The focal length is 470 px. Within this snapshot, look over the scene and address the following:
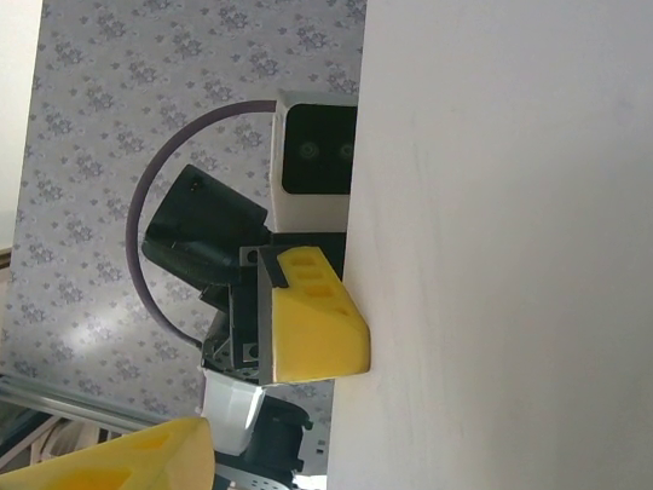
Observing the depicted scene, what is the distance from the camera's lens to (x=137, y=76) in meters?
0.757

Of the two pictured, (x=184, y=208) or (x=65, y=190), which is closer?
(x=184, y=208)

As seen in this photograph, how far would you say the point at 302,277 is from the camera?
17.5 centimetres

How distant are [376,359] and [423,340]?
3.6 centimetres

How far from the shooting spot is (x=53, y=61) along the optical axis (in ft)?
2.514

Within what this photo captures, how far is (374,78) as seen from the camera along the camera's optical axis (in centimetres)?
14.4

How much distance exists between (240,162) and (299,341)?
636 millimetres

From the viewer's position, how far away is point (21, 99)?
79.38 inches

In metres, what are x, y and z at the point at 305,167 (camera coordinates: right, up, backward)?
(-0.009, 0.034, -0.211)

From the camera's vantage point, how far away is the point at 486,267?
0.081 m

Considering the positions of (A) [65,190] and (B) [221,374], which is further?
(A) [65,190]

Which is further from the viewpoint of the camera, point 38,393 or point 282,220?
point 38,393

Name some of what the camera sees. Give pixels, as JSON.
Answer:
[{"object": "paper", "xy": [520, 257]}]

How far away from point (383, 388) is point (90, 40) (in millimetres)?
823

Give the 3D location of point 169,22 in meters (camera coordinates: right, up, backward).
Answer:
(-0.245, 0.348, -0.743)

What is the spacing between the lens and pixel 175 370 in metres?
0.823

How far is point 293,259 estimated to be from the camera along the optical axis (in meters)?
0.188

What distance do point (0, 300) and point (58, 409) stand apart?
1717 mm
